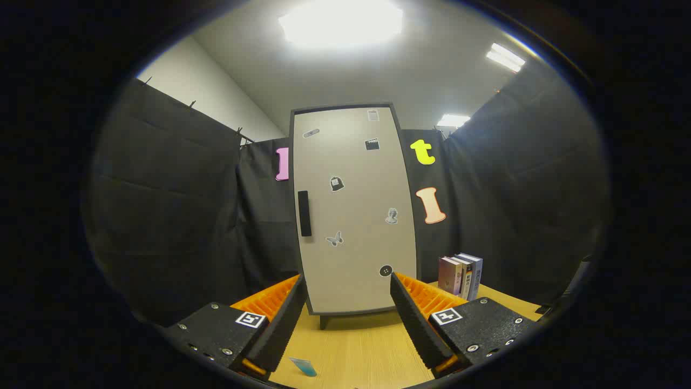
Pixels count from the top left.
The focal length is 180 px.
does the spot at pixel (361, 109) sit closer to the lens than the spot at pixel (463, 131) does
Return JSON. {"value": true}
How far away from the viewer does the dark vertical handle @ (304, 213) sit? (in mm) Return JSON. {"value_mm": 498}
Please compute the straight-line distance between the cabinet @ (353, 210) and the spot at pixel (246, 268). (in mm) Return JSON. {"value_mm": 1159}
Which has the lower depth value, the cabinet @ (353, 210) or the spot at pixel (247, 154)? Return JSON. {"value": "cabinet @ (353, 210)"}
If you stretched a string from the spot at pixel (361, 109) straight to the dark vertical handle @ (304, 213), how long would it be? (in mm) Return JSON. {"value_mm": 458}
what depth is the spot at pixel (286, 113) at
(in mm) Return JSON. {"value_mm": 2606}
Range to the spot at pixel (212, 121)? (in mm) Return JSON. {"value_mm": 1022}
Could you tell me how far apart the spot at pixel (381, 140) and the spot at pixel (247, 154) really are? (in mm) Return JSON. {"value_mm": 1258}
